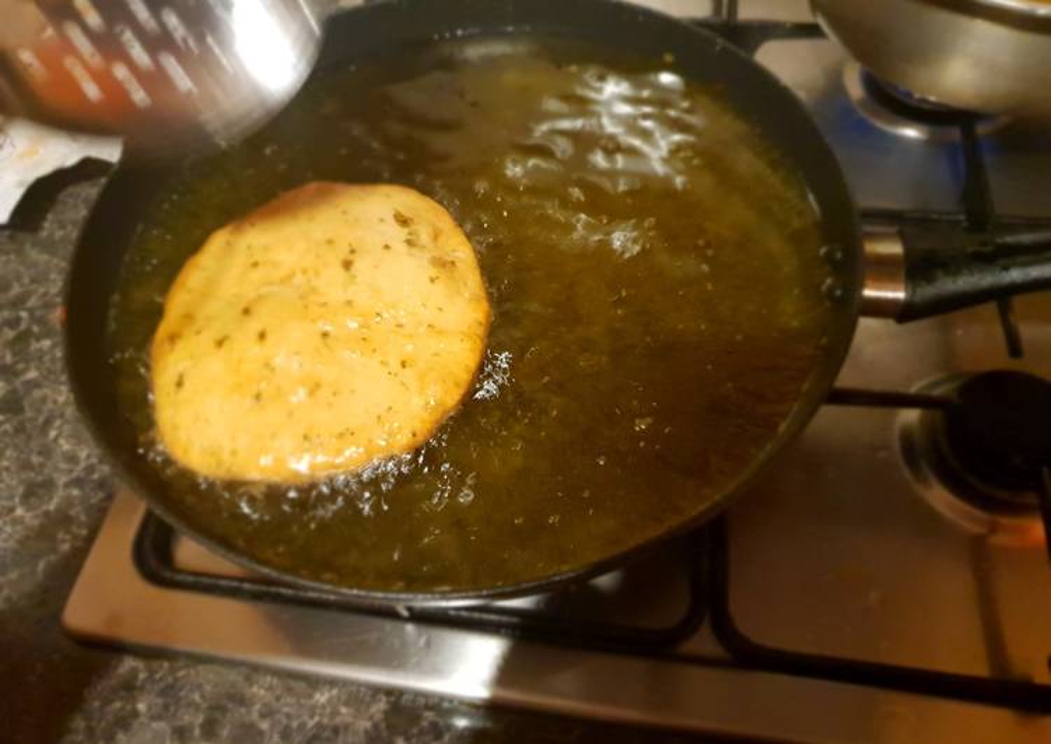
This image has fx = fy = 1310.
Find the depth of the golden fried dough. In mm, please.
I'd say 485 mm.

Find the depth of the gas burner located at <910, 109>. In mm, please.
I'd say 564 mm.

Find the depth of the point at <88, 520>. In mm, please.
I'd say 487 mm.

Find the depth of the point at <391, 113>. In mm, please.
I'd say 567 mm.

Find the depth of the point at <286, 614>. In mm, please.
I'd say 457 mm.

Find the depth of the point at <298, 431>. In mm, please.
I'd say 469 mm.

